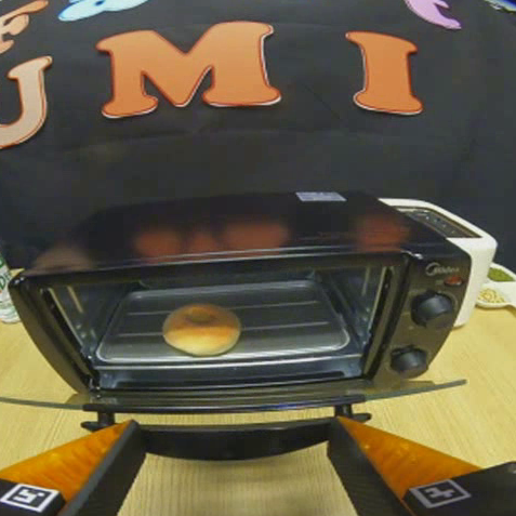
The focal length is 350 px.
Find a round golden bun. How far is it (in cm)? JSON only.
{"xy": [200, 331], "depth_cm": 31.6}
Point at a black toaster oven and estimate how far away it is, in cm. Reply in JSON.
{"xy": [326, 299], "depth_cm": 40.2}
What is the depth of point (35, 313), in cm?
26.6
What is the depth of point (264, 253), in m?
0.248
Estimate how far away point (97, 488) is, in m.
0.093
